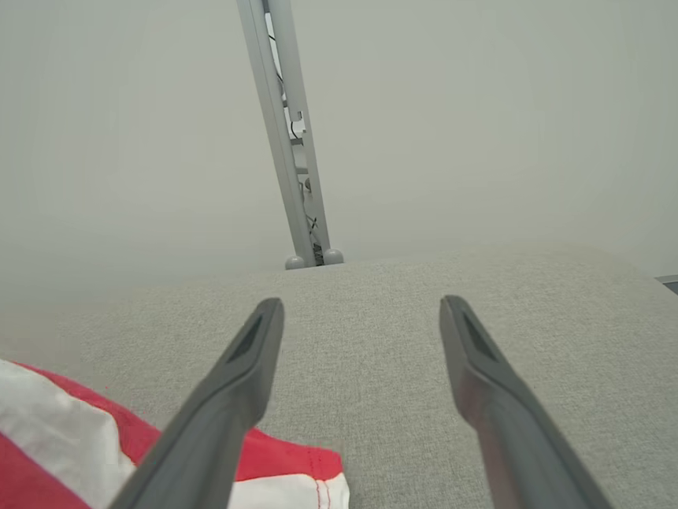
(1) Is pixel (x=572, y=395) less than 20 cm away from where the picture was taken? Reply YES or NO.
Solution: NO
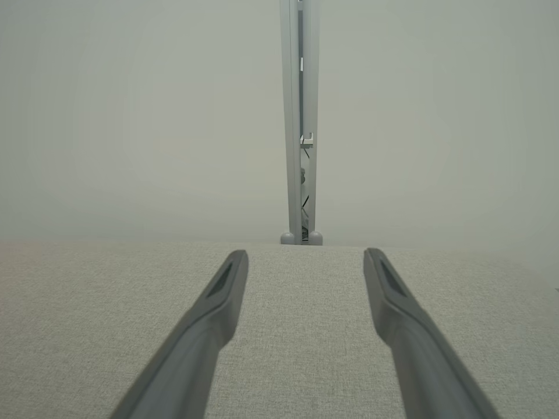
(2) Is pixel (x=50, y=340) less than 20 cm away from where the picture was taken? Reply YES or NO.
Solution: NO
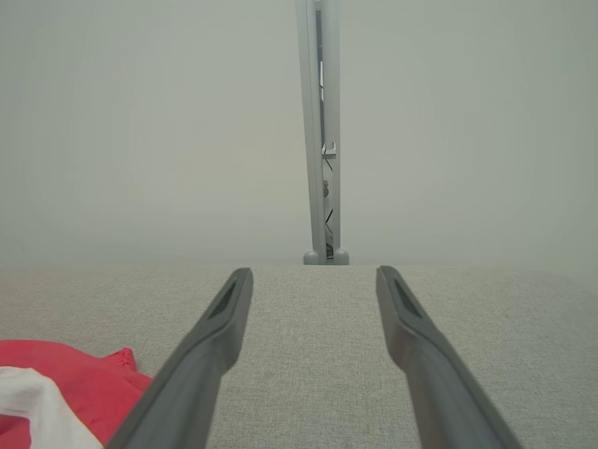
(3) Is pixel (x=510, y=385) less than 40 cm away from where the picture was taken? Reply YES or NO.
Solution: YES
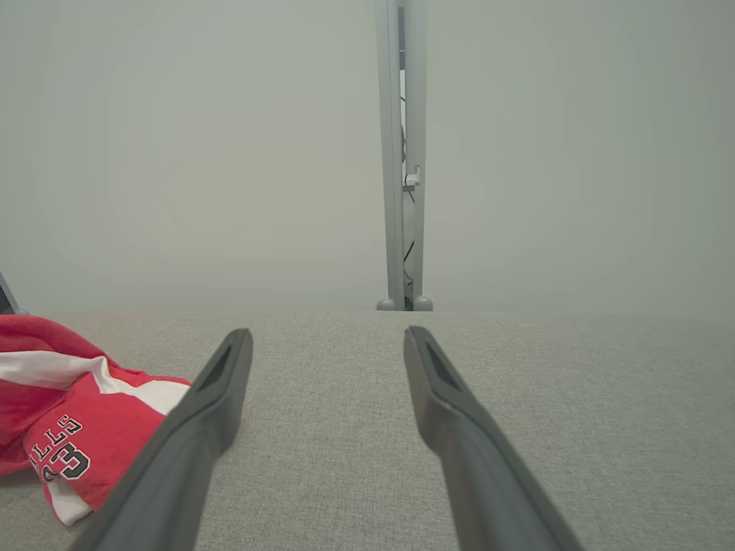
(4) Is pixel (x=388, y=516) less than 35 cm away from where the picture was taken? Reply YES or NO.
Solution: YES
